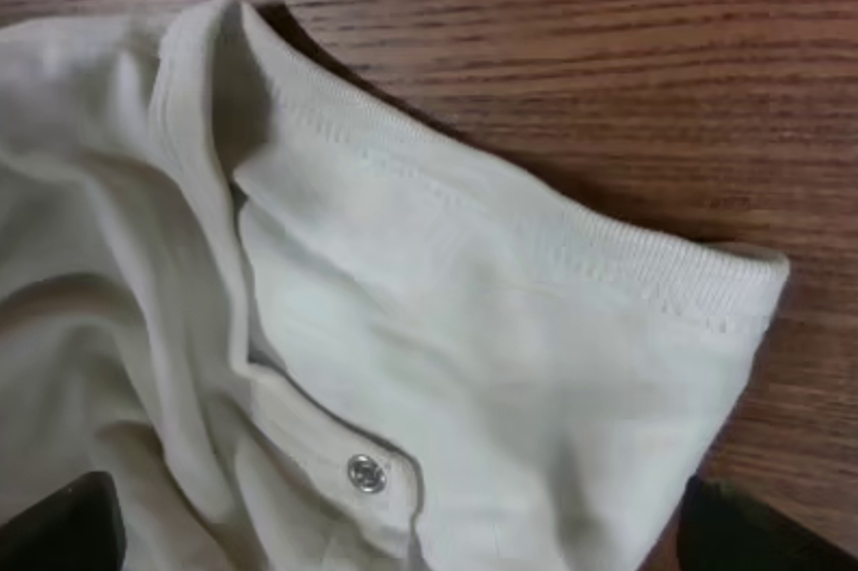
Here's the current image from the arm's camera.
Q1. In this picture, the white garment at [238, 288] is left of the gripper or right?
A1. For the white garment, it's left.

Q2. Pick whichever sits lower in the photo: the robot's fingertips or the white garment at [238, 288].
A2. In the photo, the robot's fingertips appear lower than the white garment at [238, 288].

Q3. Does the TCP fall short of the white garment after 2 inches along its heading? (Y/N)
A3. Y

